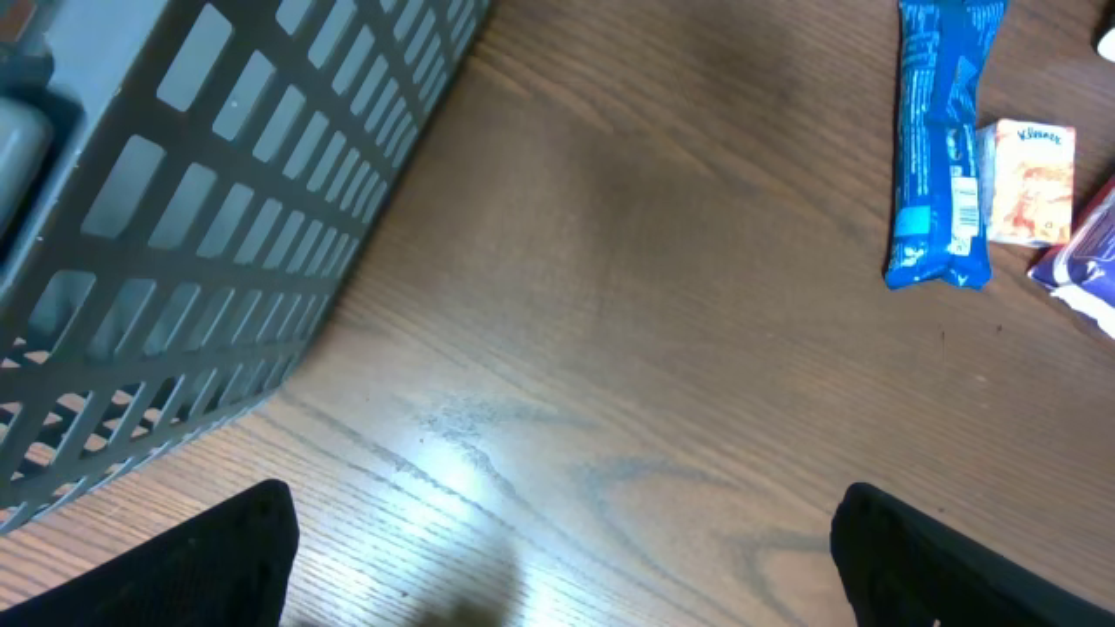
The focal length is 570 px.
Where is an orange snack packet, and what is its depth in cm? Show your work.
Location: (1028, 150)
Edges: (1026, 122), (1026, 244)
Span in the image = 244 - 122 = 122 px
True span ≈ 7.7 cm
Depth = focal length × true span / span in the image = 570 × 7.7 / 122 = 36.0 cm
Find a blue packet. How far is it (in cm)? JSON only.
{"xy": [950, 26], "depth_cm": 35.8}
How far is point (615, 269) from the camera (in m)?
0.369
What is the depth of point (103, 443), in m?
0.189
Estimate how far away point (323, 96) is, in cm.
20.5
